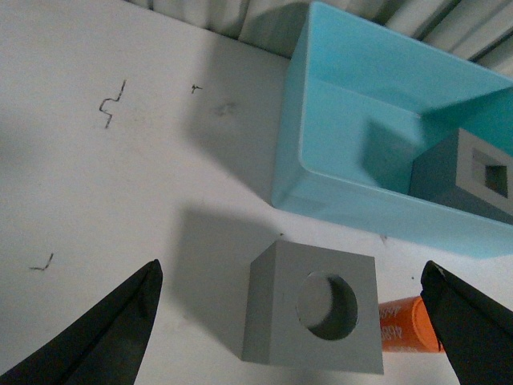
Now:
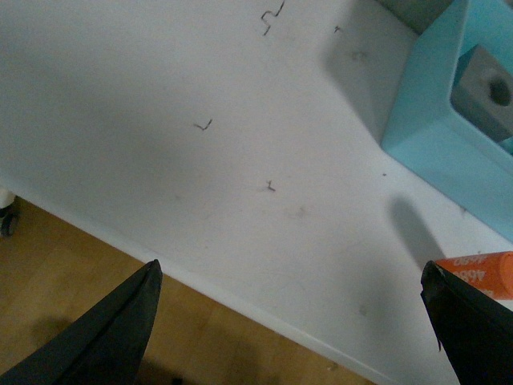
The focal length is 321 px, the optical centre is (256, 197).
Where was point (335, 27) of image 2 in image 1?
[192, 87]
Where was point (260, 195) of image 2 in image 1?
hidden
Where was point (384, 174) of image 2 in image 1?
[281, 233]
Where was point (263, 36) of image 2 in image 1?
[104, 129]
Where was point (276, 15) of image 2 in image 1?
[117, 100]
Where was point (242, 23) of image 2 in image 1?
[77, 123]
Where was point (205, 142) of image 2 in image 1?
[50, 284]
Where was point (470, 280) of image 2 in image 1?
[392, 337]
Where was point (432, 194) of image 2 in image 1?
[344, 233]
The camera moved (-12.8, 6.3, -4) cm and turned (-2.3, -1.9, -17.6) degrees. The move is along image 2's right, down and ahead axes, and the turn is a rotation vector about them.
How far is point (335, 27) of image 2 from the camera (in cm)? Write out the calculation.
Same point in image 1: (192, 87)
Lens distortion: small
Corrected for the turn = (192, 87) rotated by (2.3, 1.9, 17.6) degrees = (240, 60)
Shift in x = 240 - 335 = -95 px
Pixels from centre = 240 - 256 = -16 px
Depth = (focal length × move right - pixels from centre × move ahead) / shift = (321 × (-12.8) - (-16) × (-4)) / (-95) = (-4108.8 - 64) / (-95) = -4172.8 / (-95) = 43.9 cm
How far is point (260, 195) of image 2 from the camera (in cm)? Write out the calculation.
Same point in image 1: hidden, so can't triangulate
Depth by eye ≈ 32.1 cm
